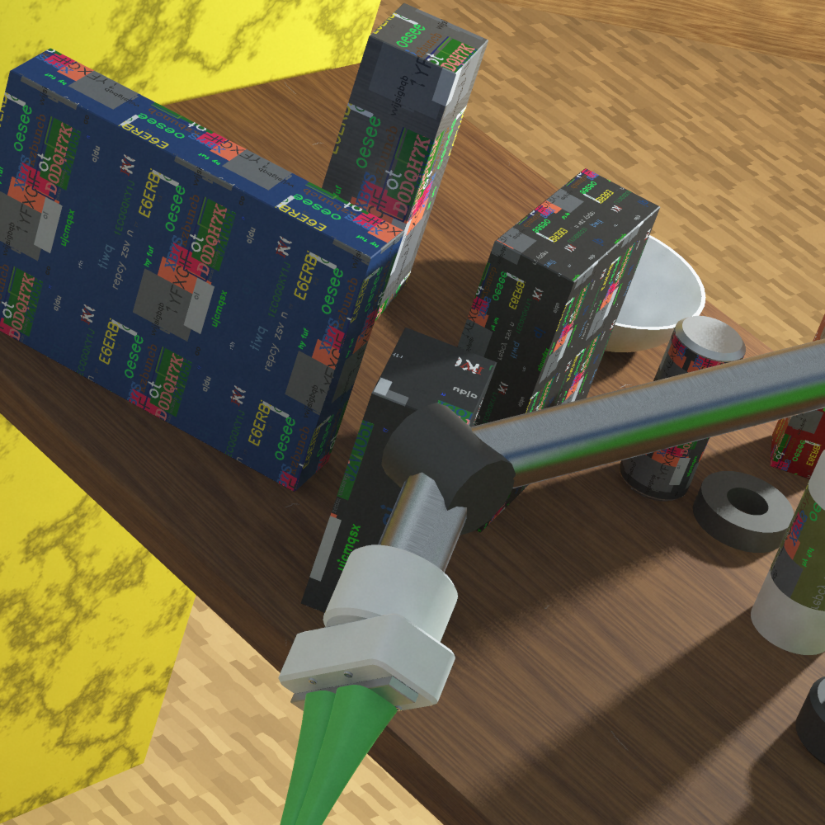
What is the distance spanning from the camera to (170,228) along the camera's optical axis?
195.6 cm

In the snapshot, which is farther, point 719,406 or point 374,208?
point 374,208

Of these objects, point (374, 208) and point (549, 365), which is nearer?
point (549, 365)

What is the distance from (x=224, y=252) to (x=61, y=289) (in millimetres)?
141

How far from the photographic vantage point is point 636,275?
2.335 meters

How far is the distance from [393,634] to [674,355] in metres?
0.568

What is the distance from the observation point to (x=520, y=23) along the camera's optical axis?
4773 millimetres

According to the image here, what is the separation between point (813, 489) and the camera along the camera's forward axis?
1.964 meters

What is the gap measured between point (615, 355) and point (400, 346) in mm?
440

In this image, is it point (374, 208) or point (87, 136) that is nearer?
point (87, 136)

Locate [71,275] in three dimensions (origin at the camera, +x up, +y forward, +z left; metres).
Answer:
(0.094, 2.010, 0.235)

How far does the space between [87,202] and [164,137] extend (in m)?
0.076

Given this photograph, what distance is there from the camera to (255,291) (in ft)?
6.387

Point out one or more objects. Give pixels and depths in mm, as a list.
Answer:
- box (183, 268): 1965 mm

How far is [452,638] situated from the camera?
1920mm

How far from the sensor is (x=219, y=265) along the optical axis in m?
1.951

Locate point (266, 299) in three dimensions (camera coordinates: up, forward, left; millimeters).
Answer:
(76, 1945, 98)

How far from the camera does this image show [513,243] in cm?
192.6
